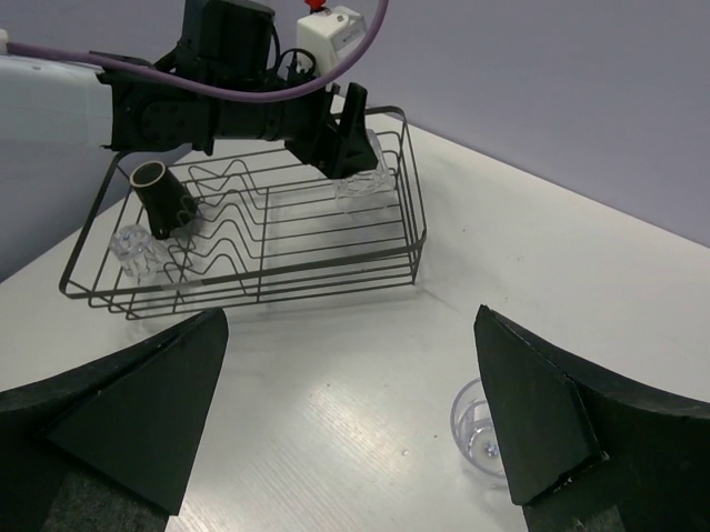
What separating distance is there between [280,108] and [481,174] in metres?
0.35

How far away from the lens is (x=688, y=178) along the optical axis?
484 millimetres

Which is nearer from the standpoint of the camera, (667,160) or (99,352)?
(667,160)

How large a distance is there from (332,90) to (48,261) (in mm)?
532

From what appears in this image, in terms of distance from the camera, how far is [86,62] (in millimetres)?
330

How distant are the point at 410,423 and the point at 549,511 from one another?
1.221ft

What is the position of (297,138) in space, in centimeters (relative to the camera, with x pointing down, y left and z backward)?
(-13.3, 6.0, -45.4)

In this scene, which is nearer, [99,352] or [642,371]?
[642,371]

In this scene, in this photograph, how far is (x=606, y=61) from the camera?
18.28 inches

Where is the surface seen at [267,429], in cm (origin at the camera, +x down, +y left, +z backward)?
(17.3, 9.3, -46.4)

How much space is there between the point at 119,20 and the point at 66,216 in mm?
316

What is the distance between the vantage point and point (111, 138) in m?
0.34

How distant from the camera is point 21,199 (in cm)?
66.1

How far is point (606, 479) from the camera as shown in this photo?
6.8 cm

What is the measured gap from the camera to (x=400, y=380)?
47.4 cm

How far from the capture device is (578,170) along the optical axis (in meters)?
0.58

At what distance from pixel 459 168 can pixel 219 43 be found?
1.337 ft

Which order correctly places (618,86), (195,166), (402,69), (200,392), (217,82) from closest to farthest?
(200,392) < (217,82) < (618,86) < (402,69) < (195,166)

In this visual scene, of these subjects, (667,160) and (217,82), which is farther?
(667,160)

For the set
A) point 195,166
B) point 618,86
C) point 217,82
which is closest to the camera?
point 217,82

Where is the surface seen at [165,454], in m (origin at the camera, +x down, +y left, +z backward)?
(0.046, 0.046, -0.107)

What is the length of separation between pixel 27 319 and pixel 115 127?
1.364 ft

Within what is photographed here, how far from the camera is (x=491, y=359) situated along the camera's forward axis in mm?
129
